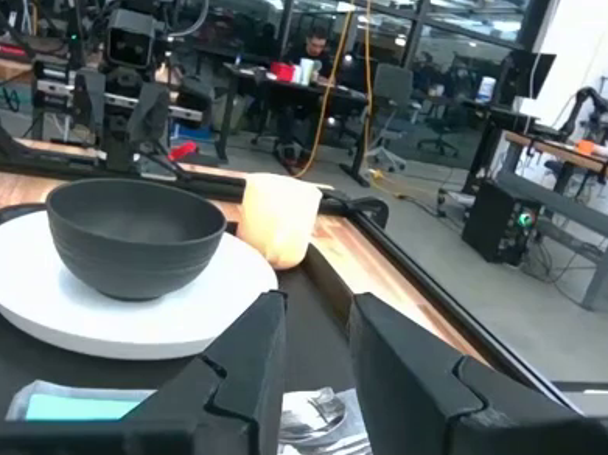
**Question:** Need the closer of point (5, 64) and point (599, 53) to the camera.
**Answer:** The nearer one is point (5, 64).

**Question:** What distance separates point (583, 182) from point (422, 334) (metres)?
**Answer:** That's roughly 3.91 m.

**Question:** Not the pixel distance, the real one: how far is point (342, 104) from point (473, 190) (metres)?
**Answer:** Straight line: 1.33 m.

